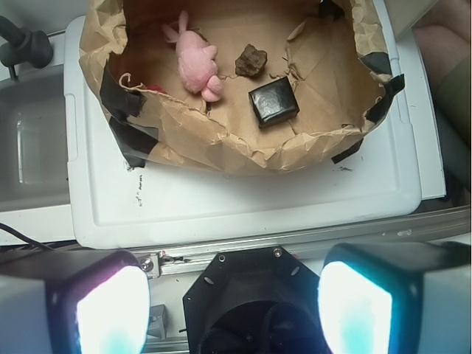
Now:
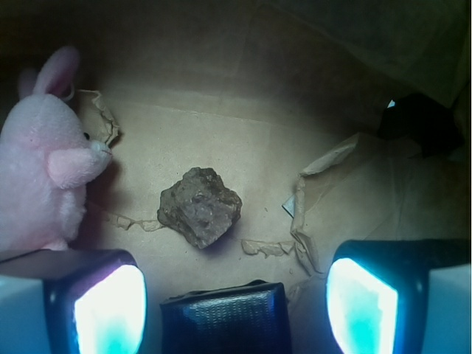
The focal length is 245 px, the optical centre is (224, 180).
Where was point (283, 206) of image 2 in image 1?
[282, 57]
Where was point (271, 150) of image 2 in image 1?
[273, 35]
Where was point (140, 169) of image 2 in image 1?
[222, 56]
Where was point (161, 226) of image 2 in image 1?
[237, 75]
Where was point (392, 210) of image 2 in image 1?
[329, 48]
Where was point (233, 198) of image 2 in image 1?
[263, 51]
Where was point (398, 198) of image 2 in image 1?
[330, 42]
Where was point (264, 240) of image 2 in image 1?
[278, 71]
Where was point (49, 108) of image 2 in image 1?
[194, 35]
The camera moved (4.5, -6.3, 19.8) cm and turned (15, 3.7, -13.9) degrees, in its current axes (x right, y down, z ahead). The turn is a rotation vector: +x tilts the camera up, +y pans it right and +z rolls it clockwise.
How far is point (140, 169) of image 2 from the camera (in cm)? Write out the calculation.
Match in image 1: (222, 56)
Lens distortion: small
Corrected for the turn = (222, 56) rotated by (-15, -3.7, 13.9) degrees = (227, 129)
Disparity in x = 227 - 140 = 87 px
Pixels from centre = 227 - 224 = 3 px
Depth = (focal length · move right - pixels from centre · move ahead) / disparity = (245 · 4.5 - 3 · 19.8) / 87 = (1102.5 - 59.4) / 87 = 1043.1 / 87 = 12.0 cm
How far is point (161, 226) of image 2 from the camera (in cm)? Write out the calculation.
Match in image 1: (237, 75)
Lens distortion: small
Corrected for the turn = (237, 75) rotated by (-15, -3.7, 13.9) degrees = (236, 148)
Disparity in y = 148 - 226 = -78 px
Pixels from centre = 148 - 180 = -32 px
Depth = (focal length · move down - pixels from centre · move ahead) / disparity = (245 · (-6.3) - (-32) · 19.8) / (-78) = (-1543.5 - (-633.6)) / (-78) = -909.9 / (-78) = 11.7 cm
